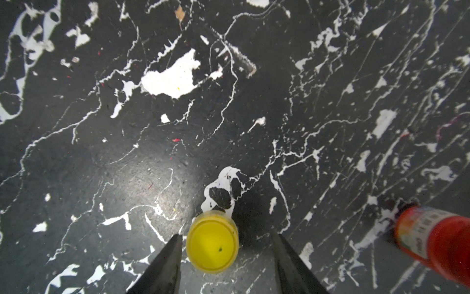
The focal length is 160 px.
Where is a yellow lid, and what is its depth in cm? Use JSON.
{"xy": [213, 235], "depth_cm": 8.6}
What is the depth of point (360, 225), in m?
0.111
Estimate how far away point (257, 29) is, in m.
0.107
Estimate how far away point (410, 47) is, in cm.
10.8
